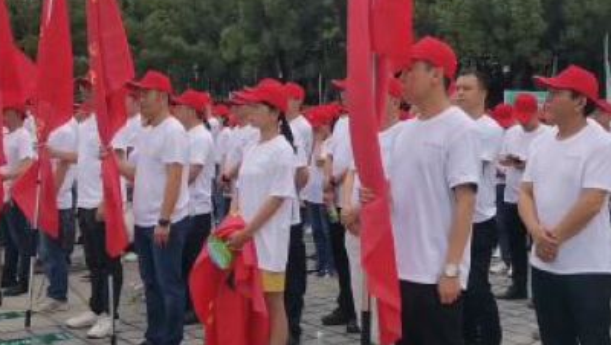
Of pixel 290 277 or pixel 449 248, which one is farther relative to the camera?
pixel 290 277

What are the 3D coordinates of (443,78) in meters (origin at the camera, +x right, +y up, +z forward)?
(0.66, 0.45, 4.21)

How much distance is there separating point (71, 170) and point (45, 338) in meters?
1.83

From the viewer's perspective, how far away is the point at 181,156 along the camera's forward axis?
254 inches

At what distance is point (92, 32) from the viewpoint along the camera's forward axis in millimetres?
7008

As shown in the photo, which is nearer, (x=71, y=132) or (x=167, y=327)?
(x=167, y=327)

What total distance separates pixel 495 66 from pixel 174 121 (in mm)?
25399

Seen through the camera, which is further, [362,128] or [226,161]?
[226,161]

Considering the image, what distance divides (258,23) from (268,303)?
30.4 m

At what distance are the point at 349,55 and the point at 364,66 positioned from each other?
106 millimetres

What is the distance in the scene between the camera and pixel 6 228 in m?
9.49

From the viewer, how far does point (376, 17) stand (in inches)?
157

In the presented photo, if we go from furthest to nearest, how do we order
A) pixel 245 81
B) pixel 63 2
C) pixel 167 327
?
pixel 245 81 → pixel 63 2 → pixel 167 327

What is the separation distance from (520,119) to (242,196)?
3997 millimetres

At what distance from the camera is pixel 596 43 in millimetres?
26648

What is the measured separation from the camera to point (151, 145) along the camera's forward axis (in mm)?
6597

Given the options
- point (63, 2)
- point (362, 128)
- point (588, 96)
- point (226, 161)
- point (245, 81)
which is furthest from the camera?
point (245, 81)

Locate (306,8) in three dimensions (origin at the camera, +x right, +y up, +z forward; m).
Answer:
(0.03, 6.35, 33.63)

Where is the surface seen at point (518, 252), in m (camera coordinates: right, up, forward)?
(2.18, -0.82, 9.05)

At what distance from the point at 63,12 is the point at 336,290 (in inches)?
161

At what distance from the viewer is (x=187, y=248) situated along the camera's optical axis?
8.14 metres

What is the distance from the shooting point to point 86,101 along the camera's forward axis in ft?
29.2

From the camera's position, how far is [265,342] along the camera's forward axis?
226 inches
